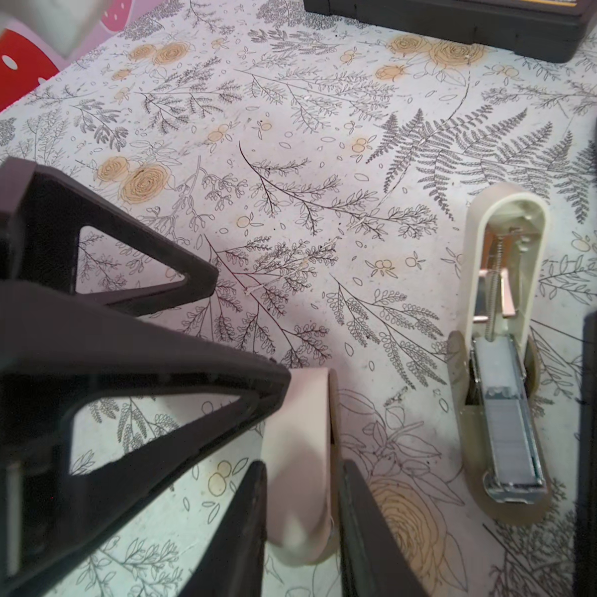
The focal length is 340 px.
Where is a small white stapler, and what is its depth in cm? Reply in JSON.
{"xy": [492, 363], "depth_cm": 13.2}
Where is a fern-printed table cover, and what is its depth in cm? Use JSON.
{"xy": [303, 142], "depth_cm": 24.7}
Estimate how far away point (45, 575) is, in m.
0.07
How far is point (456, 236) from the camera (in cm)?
18.7
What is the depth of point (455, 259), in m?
0.18
